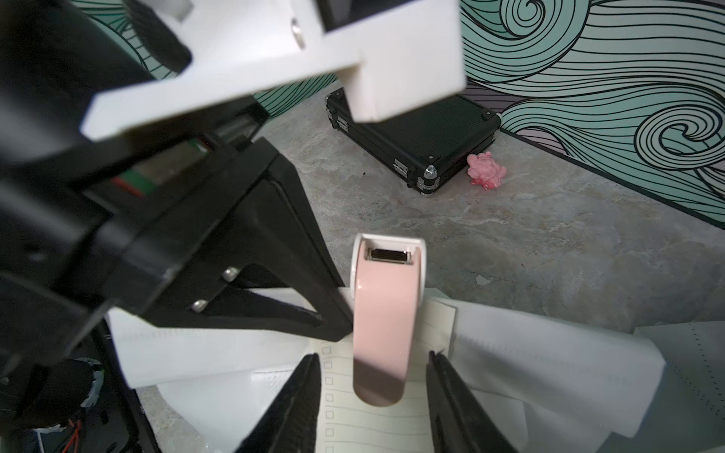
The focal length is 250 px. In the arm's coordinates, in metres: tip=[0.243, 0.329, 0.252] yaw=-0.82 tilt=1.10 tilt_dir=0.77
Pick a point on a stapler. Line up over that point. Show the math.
Stapler: pixel (382, 326)
Spot straight below the gripper: (372, 377)
Error right in the picture ≈ 0.004 m
Error up in the picture ≈ 0.015 m
Picture right, in the arm's axes = (cos(yaw), sin(yaw)) = (cos(-0.82), sin(-0.82)) = (0.682, -0.731)
Picture up, in the arm's axes = (-sin(yaw), cos(yaw)) = (0.731, 0.682)
Move = error right × picture right + error up × picture up = 0.004 × (0.682, -0.731) + 0.015 × (0.731, 0.682) = (0.014, 0.007) m
Goal = tip + move = (0.243, 0.329) + (0.014, 0.007) = (0.257, 0.336) m
Length of the move = √(0.014² + 0.007²) = 0.016 m
Lined up before the move (within 0.02 m)? 0.016 < 0.02, so yes
